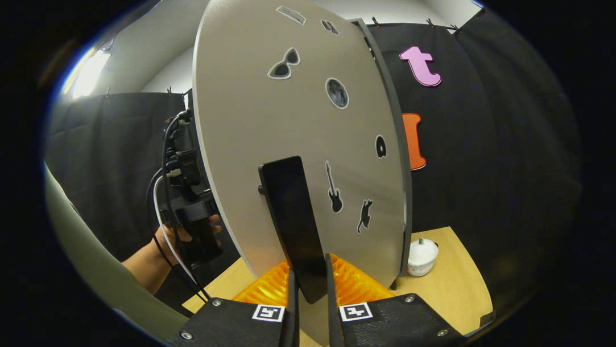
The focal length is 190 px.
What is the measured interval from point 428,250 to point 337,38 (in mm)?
295

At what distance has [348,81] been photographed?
12.6 centimetres

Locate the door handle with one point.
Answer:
[292,221]

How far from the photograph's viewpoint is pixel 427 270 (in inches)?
7.23

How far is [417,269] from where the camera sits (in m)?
0.185

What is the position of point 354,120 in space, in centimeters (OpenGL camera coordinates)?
(3.5, 4.5, -12.9)

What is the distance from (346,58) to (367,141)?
0.086 m

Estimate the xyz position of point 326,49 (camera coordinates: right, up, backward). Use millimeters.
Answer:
(14, 112, -114)

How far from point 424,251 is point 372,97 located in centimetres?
22.1

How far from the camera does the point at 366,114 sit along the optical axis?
13.6 cm

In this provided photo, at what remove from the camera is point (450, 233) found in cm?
26.3

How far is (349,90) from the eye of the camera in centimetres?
12.7

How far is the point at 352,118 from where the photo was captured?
0.127 m

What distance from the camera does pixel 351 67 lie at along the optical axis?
0.128 m
